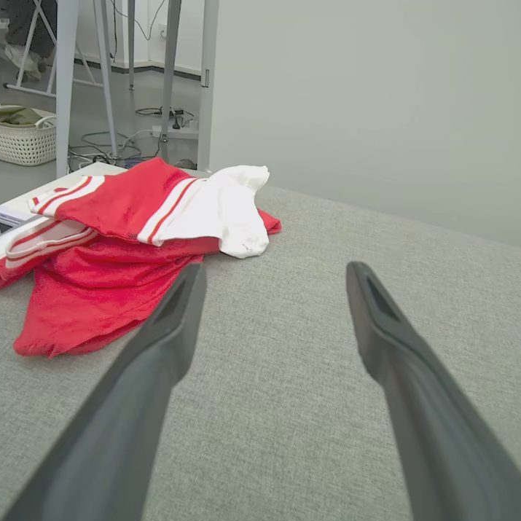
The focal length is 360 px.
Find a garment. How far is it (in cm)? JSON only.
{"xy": [132, 224], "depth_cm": 27.6}
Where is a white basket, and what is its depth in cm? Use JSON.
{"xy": [21, 144], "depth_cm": 119.1}
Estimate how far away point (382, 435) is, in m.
0.214
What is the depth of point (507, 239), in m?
0.673
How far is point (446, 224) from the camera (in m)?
0.699
